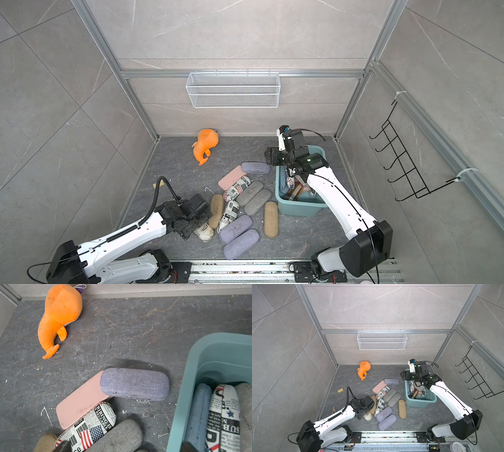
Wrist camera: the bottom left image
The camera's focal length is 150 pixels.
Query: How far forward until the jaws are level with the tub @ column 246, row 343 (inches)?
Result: Looks like 4.3 inches.
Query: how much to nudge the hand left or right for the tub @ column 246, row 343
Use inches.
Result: Roughly 5.6 inches to the right for the tub @ column 246, row 343.
